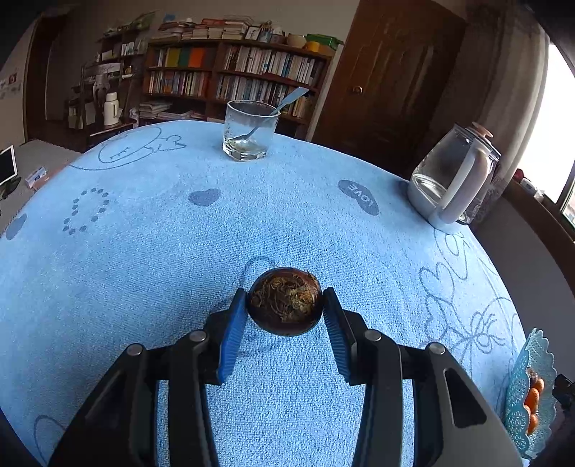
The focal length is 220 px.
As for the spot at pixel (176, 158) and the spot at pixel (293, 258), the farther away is the spot at pixel (176, 158).
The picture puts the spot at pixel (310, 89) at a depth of 129.8 cm.
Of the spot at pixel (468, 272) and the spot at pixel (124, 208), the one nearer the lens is the spot at pixel (124, 208).
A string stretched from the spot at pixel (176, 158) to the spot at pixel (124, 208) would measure 11.5 cm.
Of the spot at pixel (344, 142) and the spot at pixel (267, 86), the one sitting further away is the spot at pixel (344, 142).
